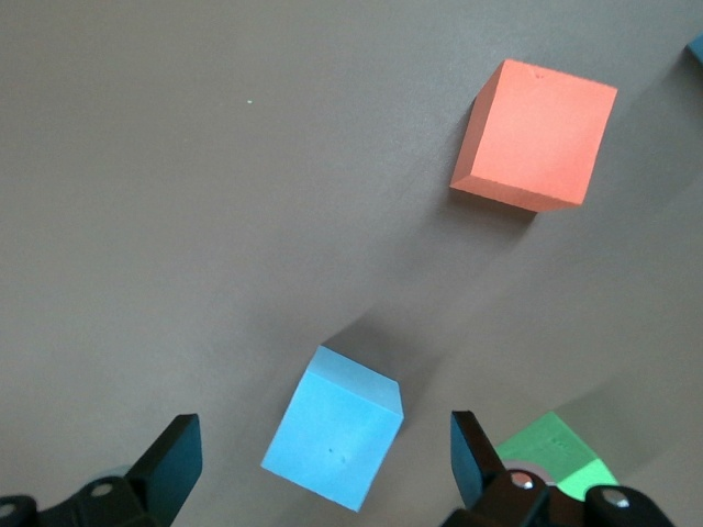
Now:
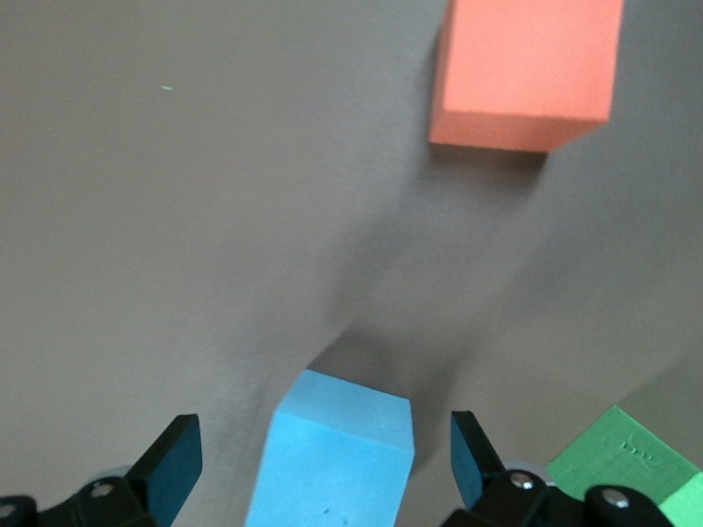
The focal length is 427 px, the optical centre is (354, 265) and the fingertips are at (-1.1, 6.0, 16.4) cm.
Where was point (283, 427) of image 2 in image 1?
[309, 383]
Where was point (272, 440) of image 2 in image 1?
[299, 391]
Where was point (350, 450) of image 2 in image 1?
[356, 408]
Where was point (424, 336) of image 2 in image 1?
[418, 335]
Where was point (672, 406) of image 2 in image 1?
[592, 418]
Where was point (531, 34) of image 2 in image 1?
[540, 133]
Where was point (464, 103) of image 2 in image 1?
[484, 172]
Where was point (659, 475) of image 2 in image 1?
[572, 460]
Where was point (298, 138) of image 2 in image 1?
[348, 163]
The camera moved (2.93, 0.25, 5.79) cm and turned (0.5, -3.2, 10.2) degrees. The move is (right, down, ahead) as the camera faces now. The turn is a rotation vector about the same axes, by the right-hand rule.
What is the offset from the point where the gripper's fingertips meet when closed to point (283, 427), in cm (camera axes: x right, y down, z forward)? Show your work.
Same point in image 1: (309, 383)
Lens distortion: small
Corrected for the turn = (309, 383) rotated by (-0.5, 3.2, -10.2) degrees = (355, 391)
Parallax in x = 355 − 283 = 72 px
Pixels from centre = 355 − 354 = 1 px
Depth = (focal length × move right − pixels from centre × move ahead) / parallax = (427 × 2.93 − 1 × 5.79) / 72 = (1251.11 − 5.79) / 72 = 1245.32 / 72 = 17.3 cm
Right of the camera = (x − centre x) × depth / focal length = (283 − 354) × 17.3 / 427 = -2.9 cm
Down from the camera = (y − centre y) × depth / focal length = (427 − 265) × 17.3 / 427 = 6.6 cm
From the fingertips = (right, down, depth) − fingertips = (-2.9, 6.6, 17.3) − (-1.1, 6.0, 16.4) = (-1.8, 0.6, 0.9) cm
Between the fingers? maybe
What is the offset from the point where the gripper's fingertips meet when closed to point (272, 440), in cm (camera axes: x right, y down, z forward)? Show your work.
Same point in image 1: (299, 391)
Lens distortion: small
Corrected for the turn = (299, 391) rotated by (-0.5, 3.2, -10.2) degrees = (346, 400)
Parallax in x = 346 − 272 = 74 px
Pixels from centre = 346 − 354 = -8 px
Depth = (focal length × move right − pixels from centre × move ahead) / parallax = (427 × 2.93 − (-8) × 5.79) / 74 = (1251.11 − (-46.32)) / 74 = 1297.43 / 74 = 17.5 cm
Right of the camera = (x − centre x) × depth / focal length = (272 − 354) × 17.5 / 427 = -3.4 cm
Down from the camera = (y − centre y) × depth / focal length = (440 − 265) × 17.5 / 427 = 7.2 cm
From the fingertips = (right, down, depth) − fingertips = (-3.4, 7.2, 17.5) − (-1.1, 6.0, 16.4) = (-2.3, 1.2, 1.1) cm
Between the fingers? maybe
